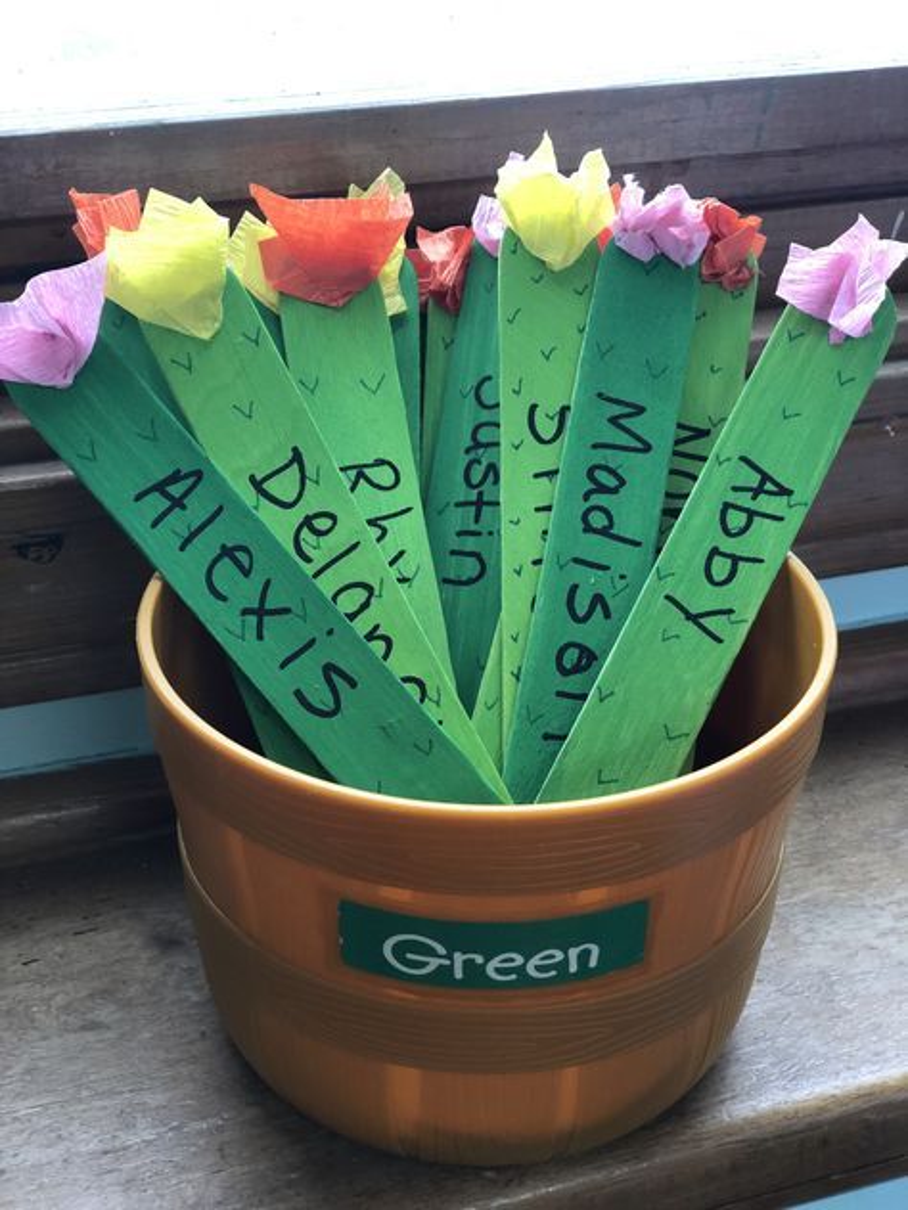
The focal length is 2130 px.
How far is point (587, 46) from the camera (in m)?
0.51
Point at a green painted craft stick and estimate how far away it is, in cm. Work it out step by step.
Location: (604, 496)
Opposite edges: (531, 799), (658, 255)
Size in pixels = √((658 - 531)² + (799 - 255)²) = 559 px
Real size ≈ 11.2 cm
Depth = focal length × real size / size in pixels = 2130 × 11.2 / 559 = 42.7 cm
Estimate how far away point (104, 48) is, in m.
0.48
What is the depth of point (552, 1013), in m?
0.39
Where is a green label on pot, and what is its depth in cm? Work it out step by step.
Location: (493, 946)
Opposite edges: (343, 946), (642, 946)
Size in pixels = 642 - 343 = 299 px
Real size ≈ 5.4 cm
Depth = focal length × real size / size in pixels = 2130 × 5.4 / 299 = 38.5 cm
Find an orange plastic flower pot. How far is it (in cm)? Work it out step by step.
Location: (489, 914)
Opposite edges: (202, 937), (776, 879)
Size in pixels = √((776 - 202)² + (937 - 879)²) = 577 px
Real size ≈ 10.7 cm
Depth = focal length × real size / size in pixels = 2130 × 10.7 / 577 = 39.5 cm
